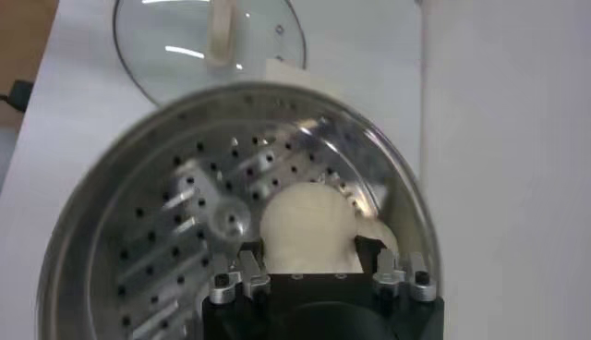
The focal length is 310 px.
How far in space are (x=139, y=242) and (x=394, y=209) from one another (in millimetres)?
239

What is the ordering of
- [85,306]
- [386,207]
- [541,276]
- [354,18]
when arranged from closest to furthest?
[85,306]
[386,207]
[541,276]
[354,18]

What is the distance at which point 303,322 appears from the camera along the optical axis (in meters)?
0.129

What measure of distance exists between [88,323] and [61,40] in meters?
0.385

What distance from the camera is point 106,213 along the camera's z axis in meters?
0.250

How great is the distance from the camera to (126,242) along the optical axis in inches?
10.17

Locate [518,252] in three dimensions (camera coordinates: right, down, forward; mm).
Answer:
(280, 98, 382)

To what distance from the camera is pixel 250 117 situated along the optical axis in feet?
0.993

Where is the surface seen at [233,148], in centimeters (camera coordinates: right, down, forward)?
(-6.5, -2.7, 30.4)

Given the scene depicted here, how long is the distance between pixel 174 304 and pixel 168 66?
1.101 ft

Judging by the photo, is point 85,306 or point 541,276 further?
point 541,276

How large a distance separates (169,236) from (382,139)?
0.212m

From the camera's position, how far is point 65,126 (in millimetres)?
392

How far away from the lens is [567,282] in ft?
1.079

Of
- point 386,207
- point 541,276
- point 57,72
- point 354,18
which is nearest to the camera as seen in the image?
point 386,207

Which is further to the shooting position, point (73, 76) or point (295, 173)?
point (73, 76)

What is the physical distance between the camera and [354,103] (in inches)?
20.94

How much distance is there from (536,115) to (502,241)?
0.170 meters

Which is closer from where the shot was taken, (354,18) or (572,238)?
(572,238)

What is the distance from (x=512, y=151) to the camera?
413 mm

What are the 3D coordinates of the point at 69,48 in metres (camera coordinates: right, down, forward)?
(-0.313, -0.174, 0.412)

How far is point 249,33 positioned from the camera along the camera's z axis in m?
0.494

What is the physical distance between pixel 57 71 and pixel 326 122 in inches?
14.82
